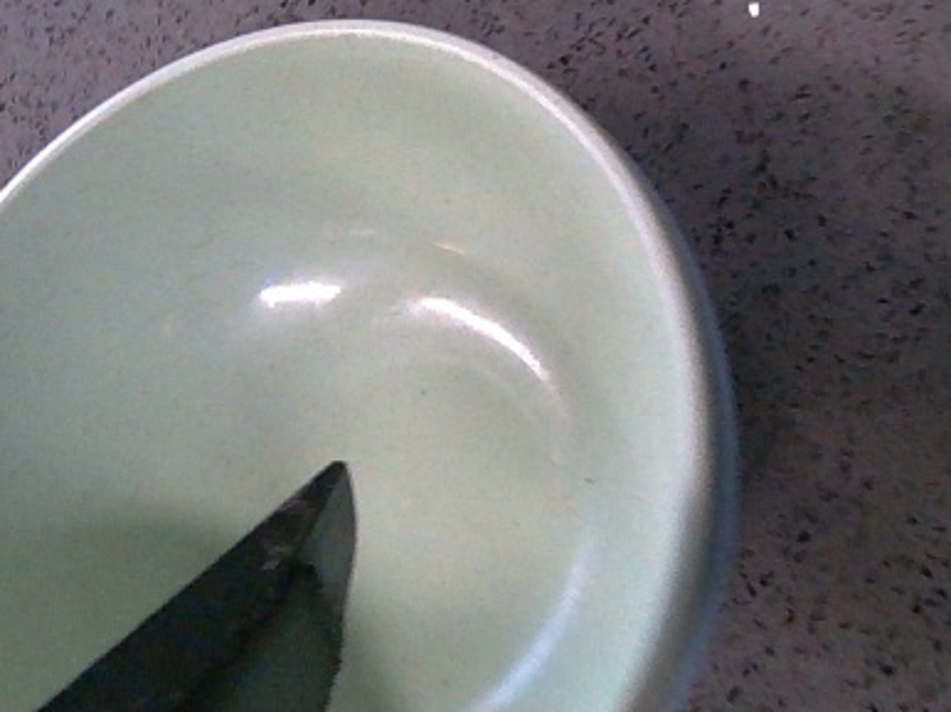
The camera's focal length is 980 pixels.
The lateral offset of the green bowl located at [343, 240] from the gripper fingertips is 2.3 inches left.
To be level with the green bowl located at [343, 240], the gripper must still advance 3.6 inches.
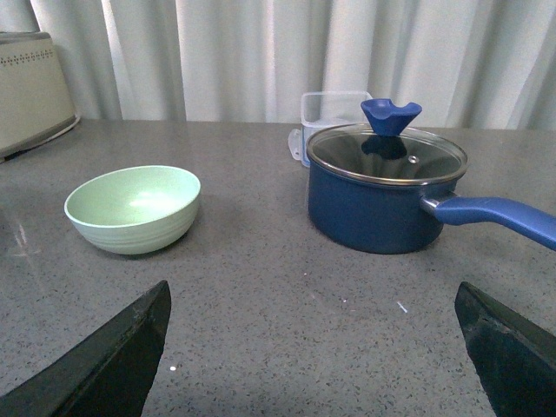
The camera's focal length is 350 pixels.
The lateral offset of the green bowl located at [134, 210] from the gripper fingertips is 7.3 inches left.
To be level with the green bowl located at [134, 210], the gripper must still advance 11.4 inches.
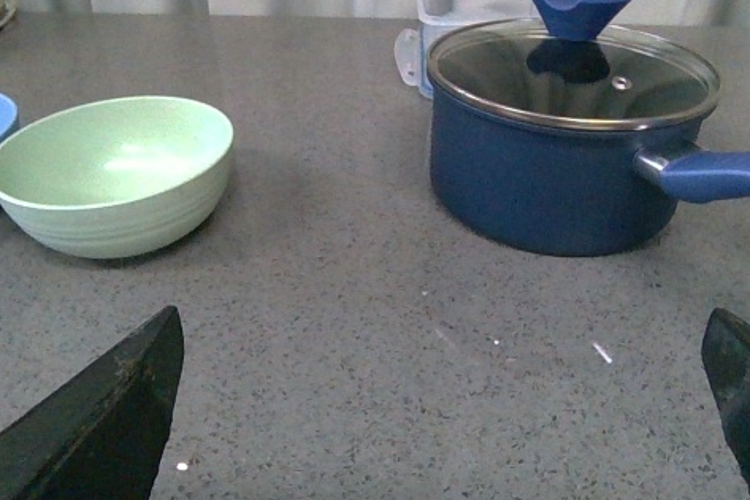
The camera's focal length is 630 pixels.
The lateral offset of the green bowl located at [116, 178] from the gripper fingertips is 7.3 inches left.
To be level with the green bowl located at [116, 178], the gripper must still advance 11.4 inches.
